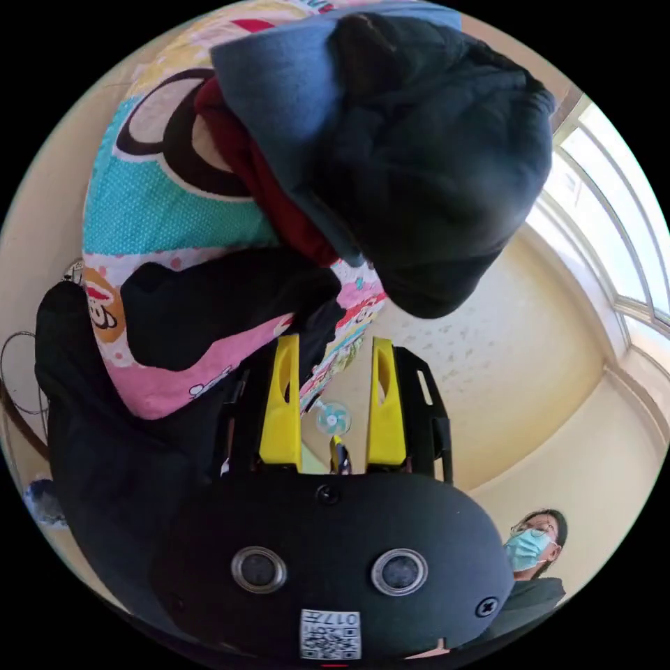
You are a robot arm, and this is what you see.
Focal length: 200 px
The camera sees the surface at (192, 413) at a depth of 24.9 cm.
